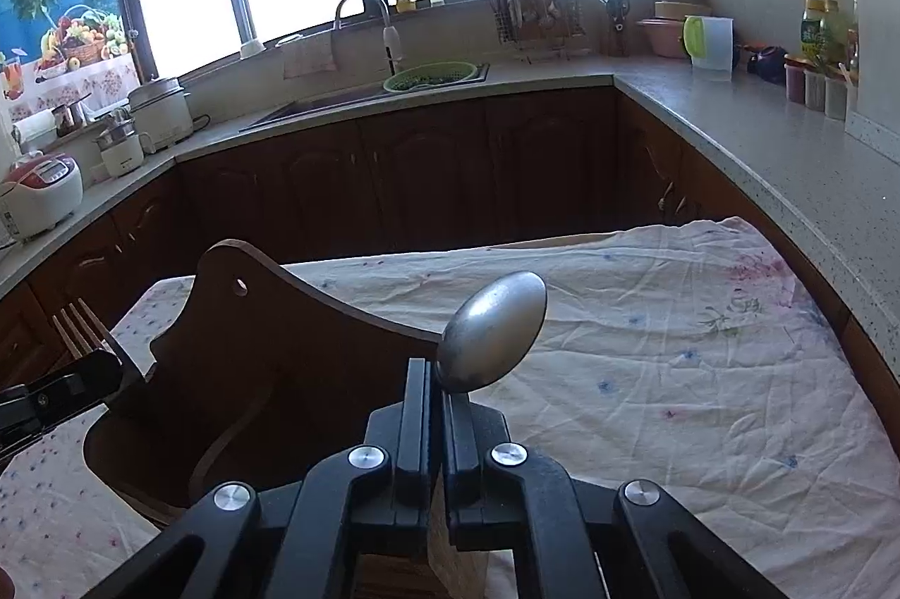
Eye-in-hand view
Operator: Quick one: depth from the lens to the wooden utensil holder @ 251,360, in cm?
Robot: ~14.0 cm
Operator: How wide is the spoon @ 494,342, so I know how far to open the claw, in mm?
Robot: ~20 mm
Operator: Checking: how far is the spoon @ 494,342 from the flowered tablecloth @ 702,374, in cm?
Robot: ~22.1 cm
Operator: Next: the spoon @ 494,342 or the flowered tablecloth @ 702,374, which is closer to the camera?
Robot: the spoon
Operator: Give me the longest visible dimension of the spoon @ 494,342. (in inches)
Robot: ~1.4 in
